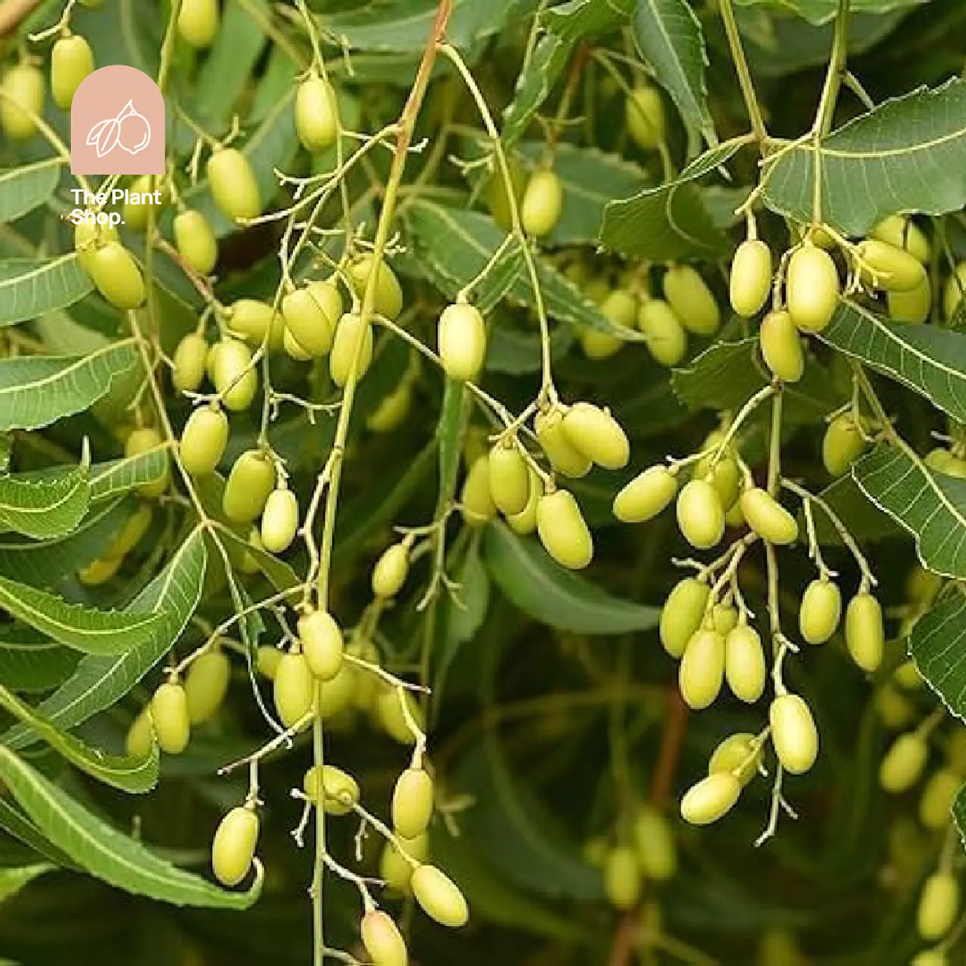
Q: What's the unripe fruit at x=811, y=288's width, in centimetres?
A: 1.0 cm
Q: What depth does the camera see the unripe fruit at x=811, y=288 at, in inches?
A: 25.5 in
